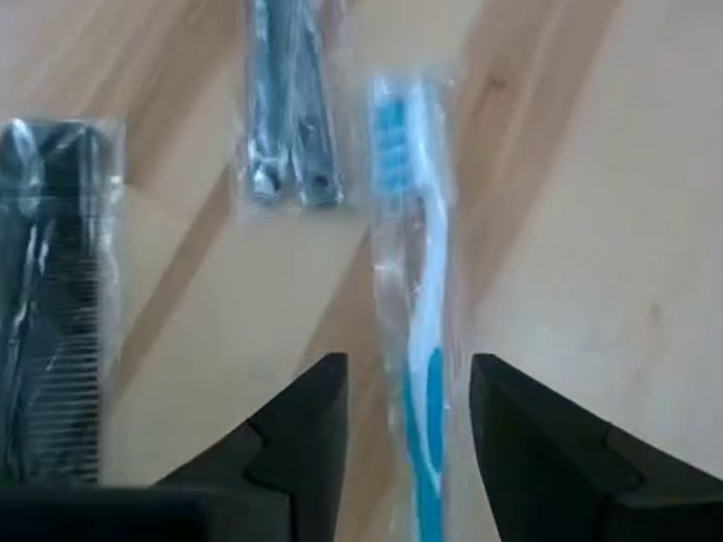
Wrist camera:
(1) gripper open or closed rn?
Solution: Open
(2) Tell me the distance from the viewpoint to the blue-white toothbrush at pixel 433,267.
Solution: 5.8 inches.
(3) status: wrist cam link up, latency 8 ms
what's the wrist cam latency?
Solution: The wrist cam latency is 8 ms.
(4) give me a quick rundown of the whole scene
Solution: A wood-grain surface holds several items in clear plastic wrap. There's a blue and white toothbrush near the middle, a dark comb on the left, and a slim dark metallic item at the top. Black gripper fingers show along the bottom, and the image is a bit blurry.
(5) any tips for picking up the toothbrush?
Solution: Grip the handle, avoid the bristles
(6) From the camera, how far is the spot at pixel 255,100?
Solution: 6.3 inches.
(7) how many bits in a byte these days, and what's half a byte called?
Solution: Eight bits; half is a nibble
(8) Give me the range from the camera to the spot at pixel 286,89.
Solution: 6.3 inches.
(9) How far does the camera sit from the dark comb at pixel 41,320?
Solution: 5.7 inches.
